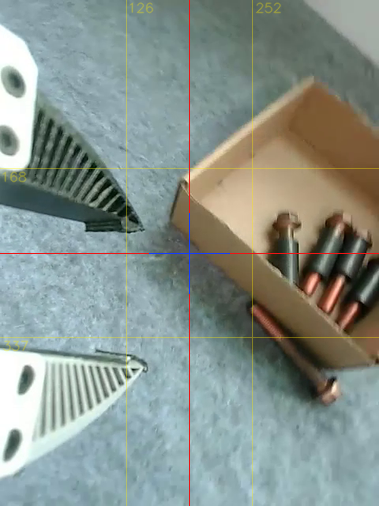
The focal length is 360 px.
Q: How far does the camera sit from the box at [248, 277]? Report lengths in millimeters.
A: 228 millimetres
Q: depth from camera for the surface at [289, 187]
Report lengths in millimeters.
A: 289 millimetres
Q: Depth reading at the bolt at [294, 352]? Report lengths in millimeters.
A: 229 millimetres
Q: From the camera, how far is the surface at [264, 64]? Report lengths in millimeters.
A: 346 millimetres
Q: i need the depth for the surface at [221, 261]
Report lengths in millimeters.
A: 240 millimetres
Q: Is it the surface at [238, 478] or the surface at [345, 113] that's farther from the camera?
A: the surface at [345, 113]
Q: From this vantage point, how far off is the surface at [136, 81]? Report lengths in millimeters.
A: 304 millimetres
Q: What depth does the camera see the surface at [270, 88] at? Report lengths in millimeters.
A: 334 millimetres
